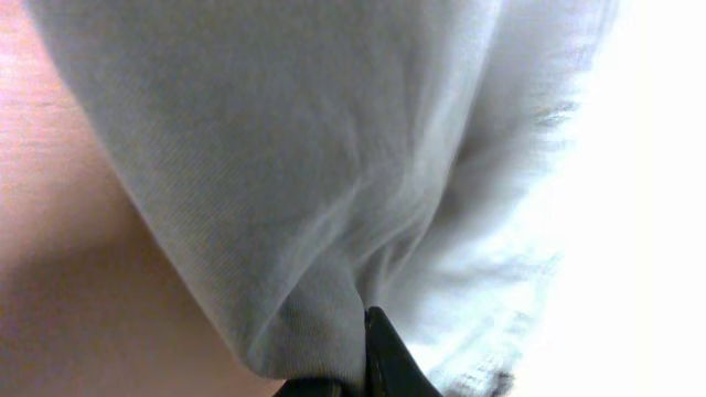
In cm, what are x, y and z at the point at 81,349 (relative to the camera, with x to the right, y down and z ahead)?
(-6.6, 3.6, 8.5)

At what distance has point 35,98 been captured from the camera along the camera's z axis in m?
0.068

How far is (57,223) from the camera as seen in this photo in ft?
0.242

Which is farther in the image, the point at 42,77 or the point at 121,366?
the point at 121,366

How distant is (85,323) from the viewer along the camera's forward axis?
8.3 centimetres

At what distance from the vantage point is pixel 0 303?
0.078 m

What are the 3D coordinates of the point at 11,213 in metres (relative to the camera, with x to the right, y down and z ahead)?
(-0.072, 0.003, 0.074)

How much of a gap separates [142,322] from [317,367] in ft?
0.179

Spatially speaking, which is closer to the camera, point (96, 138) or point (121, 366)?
point (96, 138)

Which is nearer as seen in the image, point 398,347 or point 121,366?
point 398,347

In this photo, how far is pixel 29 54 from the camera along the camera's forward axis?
0.226ft

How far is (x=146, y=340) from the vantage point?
3.72 inches

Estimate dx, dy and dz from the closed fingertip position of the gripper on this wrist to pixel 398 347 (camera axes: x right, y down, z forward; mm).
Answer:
(10, -4, -24)

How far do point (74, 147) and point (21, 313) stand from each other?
0.042 metres

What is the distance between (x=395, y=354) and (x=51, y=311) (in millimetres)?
75

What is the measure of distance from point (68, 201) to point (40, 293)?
0.98 inches

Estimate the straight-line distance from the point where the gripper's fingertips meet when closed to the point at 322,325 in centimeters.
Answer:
1.6

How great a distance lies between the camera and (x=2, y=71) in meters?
0.068

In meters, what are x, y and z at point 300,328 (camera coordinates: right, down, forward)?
(-0.012, 0.029, 0.080)

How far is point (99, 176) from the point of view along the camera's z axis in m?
0.075

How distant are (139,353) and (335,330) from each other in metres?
0.057

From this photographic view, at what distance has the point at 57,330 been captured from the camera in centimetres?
8.0
